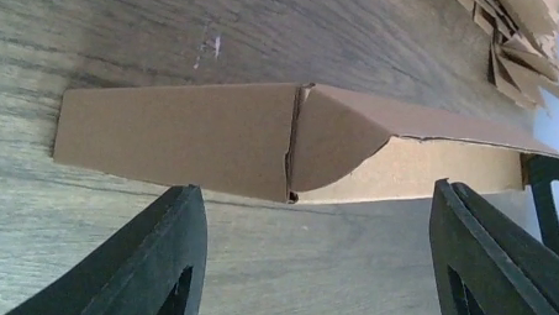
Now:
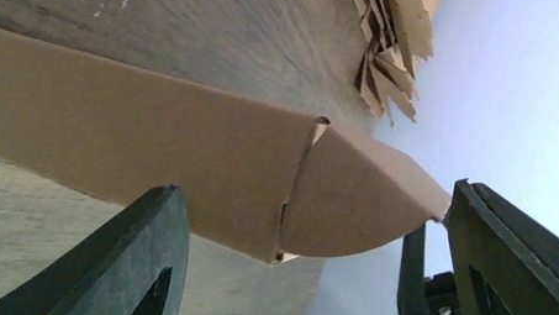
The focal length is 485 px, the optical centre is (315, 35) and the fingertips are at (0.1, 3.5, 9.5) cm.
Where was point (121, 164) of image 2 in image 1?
[183, 155]
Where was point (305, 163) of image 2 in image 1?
[298, 120]
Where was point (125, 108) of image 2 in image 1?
[182, 115]
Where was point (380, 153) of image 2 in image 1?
[360, 99]
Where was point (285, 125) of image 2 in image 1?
[279, 95]
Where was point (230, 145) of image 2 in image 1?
[244, 121]
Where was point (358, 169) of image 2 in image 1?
[336, 114]
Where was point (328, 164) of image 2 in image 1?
[315, 116]
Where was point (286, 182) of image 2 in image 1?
[286, 137]
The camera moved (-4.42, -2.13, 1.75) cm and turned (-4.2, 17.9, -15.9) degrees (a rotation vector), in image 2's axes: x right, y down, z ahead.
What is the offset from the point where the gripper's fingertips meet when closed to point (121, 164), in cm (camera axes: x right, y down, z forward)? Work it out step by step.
Same point in image 1: (183, 155)
Lens distortion: small
Without the rotation = (183, 155) rotated by (4.2, -17.9, 15.9) degrees = (-25, 65)
Parallax in x = -25 - 121 = -146 px
Pixels from centre = -25 - 315 = -340 px
Depth = (focal length * move right - pixels from centre * move ahead) / parallax = (485 * (-4.42) - (-340) * 1.75) / (-146) = (-2143.7 - (-595)) / (-146) = -1548.7 / (-146) = 10.6 cm
Right of the camera = (x - centre x) * depth / focal length = (121 - 315) * 10.6 / 485 = -4.2 cm
Down from the camera = (y - centre y) * depth / focal length = (164 - 35) * 10.6 / 485 = 2.8 cm
From the fingertips = (right, down, depth) - fingertips = (-4.2, 2.8, 10.6) - (0.1, 3.5, 9.5) = (-4.3, -0.7, 1.1) cm
Between the fingers? maybe
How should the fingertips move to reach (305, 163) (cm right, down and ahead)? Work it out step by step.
Same point in image 1: (298, 120)
Lens distortion: small
Without the rotation = (298, 120) rotated by (4.2, -17.9, 15.9) degrees = (123, 58)
Parallax in x = 123 - 305 = -182 px
Pixels from centre = 123 - 315 = -192 px
Depth = (focal length * move right - pixels from centre * move ahead) / parallax = (485 * (-4.42) - (-192) * 1.75) / (-182) = (-2143.7 - (-336)) / (-182) = -1807.7 / (-182) = 9.9 cm
Right of the camera = (x - centre x) * depth / focal length = (305 - 315) * 9.9 / 485 = -0.2 cm
Down from the camera = (y - centre y) * depth / focal length = (163 - 35) * 9.9 / 485 = 2.6 cm
From the fingertips = (right, down, depth) - fingertips = (-0.2, 2.6, 9.9) - (0.1, 3.5, 9.5) = (-0.3, -0.9, 0.4) cm
Between the fingers? maybe
